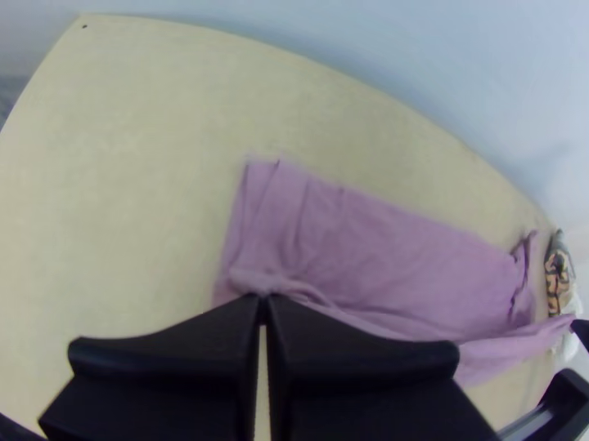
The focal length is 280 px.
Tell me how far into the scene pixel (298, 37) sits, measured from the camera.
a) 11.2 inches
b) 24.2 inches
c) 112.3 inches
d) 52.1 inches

a) 11.2 inches

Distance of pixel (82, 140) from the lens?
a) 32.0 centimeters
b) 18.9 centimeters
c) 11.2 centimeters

b) 18.9 centimeters

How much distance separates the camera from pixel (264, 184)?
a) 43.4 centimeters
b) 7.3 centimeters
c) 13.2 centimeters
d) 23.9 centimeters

d) 23.9 centimeters

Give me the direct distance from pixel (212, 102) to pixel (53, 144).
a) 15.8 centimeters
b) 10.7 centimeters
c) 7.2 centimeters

a) 15.8 centimeters

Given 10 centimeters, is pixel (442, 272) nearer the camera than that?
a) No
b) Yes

a) No

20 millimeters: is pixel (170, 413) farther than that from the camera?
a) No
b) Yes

b) Yes

